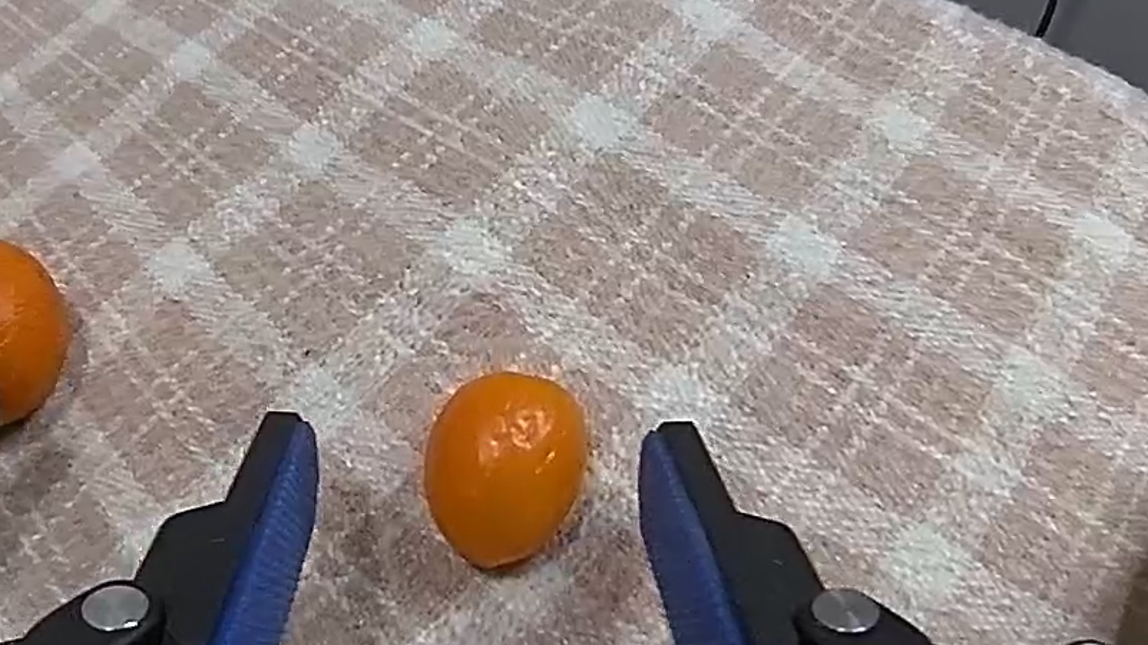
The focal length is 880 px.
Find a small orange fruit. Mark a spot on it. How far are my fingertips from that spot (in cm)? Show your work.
Where the fingertips would meet: at (477, 460), depth ≈ 12.9 cm
Small orange fruit: at (506, 447), depth ≈ 12.1 cm
Ahead = object depth - fingertip depth = 12.1 - 12.9 = -0.8 cm
Right of the fingertips ≈ 0.4 cm
Down from the fingertips ≈ -0.4 cm
Total distance = √(ahead² + right² + down²) = √((-0.8)² + 0.4² + (-0.4)²) = 1.0 cm
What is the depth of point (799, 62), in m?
0.176
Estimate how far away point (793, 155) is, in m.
0.163
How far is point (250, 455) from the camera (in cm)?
10.6
